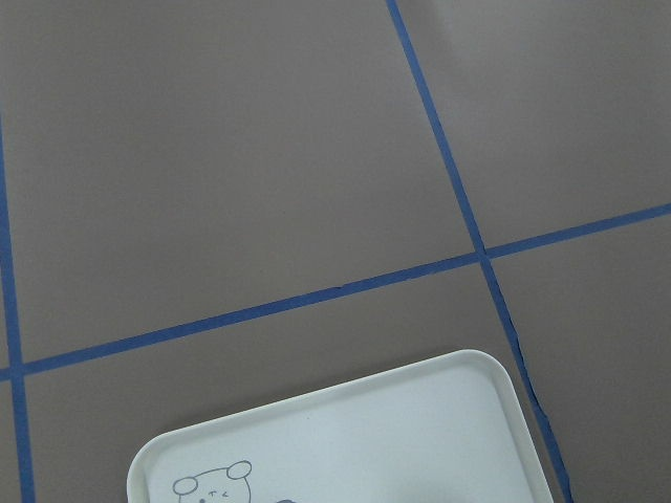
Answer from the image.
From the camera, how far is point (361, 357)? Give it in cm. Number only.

40.9

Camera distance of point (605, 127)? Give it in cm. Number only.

49.0

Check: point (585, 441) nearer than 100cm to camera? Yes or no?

yes

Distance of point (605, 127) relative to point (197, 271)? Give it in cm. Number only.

42.2

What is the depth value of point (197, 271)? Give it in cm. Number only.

41.9

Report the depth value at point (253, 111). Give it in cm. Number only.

46.7

